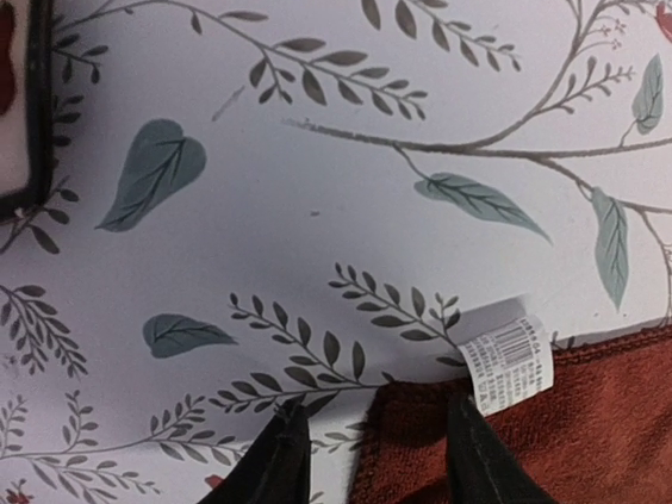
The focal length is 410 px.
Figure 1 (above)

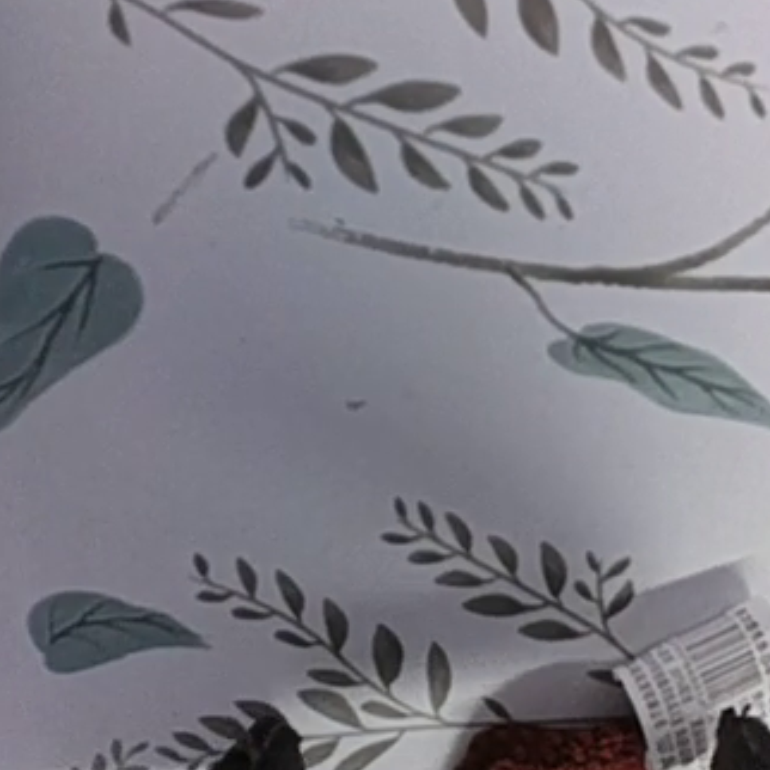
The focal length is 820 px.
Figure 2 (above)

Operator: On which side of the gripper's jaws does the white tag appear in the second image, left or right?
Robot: Right.
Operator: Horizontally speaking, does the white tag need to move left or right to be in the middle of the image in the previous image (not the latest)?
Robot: Left.
